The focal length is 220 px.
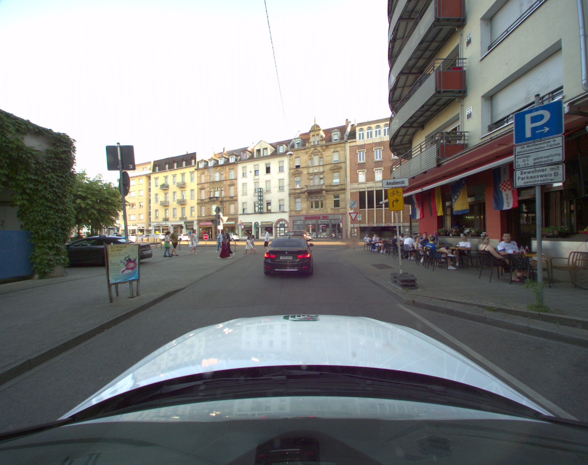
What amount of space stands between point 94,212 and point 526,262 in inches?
1085

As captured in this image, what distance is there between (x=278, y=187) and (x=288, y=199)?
325cm

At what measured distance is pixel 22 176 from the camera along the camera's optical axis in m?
7.09

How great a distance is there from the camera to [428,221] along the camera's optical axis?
11.7 m

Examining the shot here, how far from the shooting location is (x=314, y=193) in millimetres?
39542

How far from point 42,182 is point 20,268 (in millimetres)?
2774

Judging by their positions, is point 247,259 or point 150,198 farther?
point 150,198

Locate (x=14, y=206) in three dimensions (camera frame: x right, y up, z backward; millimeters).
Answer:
(-8750, 756, -6792)

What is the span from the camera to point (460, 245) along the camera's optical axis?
8.84 meters

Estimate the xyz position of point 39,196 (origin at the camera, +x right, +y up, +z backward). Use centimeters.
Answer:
(-847, 111, -719)

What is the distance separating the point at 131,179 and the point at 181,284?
3.26 m

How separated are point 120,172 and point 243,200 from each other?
40973mm

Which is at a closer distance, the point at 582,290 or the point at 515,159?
the point at 515,159

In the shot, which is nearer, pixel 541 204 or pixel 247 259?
pixel 541 204

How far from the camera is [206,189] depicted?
1940 inches

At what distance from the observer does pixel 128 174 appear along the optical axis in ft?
17.7

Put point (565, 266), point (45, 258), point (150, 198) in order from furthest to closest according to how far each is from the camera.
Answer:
1. point (150, 198)
2. point (45, 258)
3. point (565, 266)

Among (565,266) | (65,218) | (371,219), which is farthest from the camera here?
(371,219)

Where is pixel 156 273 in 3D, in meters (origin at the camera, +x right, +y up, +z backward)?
(-5.50, -1.63, -8.57)

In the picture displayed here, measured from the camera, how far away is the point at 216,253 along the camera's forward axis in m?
16.1

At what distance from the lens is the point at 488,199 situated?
8.14 m

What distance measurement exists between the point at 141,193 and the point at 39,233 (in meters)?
62.1

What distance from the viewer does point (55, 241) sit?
7.58 m
